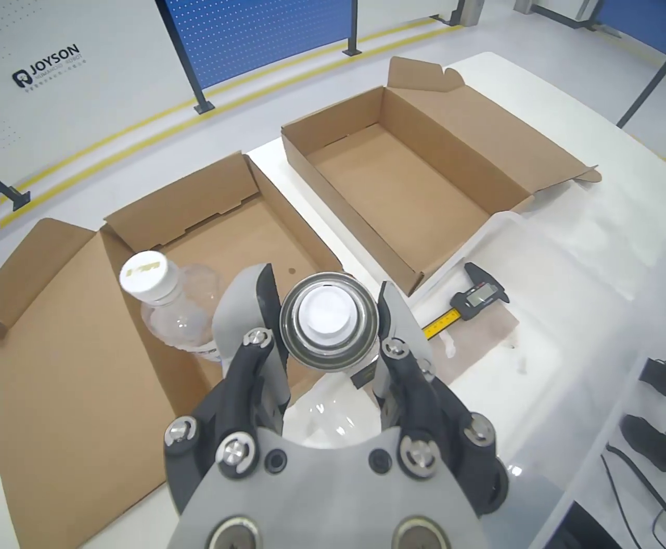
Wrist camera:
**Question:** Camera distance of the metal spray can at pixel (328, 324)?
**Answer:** 10.6 centimeters

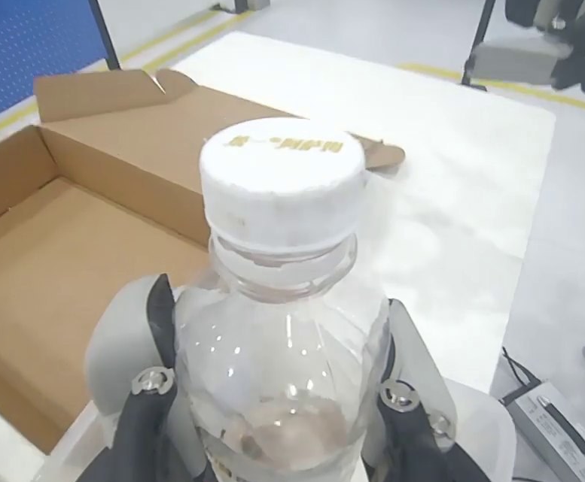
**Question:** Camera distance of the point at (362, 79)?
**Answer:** 63.3 centimeters

